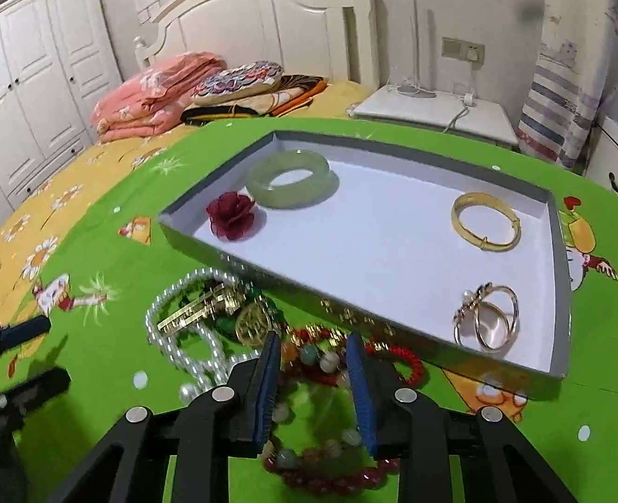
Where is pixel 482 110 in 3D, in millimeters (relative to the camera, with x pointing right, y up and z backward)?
(609, 513, -791)

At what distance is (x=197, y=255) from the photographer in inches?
8.15

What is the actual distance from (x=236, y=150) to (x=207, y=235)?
17.0 centimetres

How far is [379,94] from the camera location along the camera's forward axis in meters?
0.95

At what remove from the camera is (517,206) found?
20.1 cm

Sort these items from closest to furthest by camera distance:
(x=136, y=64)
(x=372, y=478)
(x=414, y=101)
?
(x=372, y=478), (x=414, y=101), (x=136, y=64)

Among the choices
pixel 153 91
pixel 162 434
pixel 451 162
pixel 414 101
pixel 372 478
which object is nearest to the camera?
pixel 162 434

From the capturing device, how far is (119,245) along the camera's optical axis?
25.1 cm

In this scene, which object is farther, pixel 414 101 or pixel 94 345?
pixel 414 101

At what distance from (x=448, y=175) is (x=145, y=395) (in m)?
0.29

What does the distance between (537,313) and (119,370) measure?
28.6 centimetres

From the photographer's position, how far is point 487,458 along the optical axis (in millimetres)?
44

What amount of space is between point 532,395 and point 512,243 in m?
0.11

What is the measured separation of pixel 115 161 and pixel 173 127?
0.30 meters

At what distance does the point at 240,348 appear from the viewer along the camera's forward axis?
15.8 centimetres

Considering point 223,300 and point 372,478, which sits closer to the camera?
point 372,478

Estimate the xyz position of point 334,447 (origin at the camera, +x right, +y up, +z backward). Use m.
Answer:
(0.012, -0.093, -0.113)

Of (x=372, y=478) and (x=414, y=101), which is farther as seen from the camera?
(x=414, y=101)

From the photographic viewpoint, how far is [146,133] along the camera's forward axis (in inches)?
43.32

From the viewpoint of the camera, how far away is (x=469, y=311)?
133 millimetres

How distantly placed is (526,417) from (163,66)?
1.61 meters

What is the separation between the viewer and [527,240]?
18.0cm

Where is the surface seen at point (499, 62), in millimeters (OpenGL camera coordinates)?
(737, 760, -746)
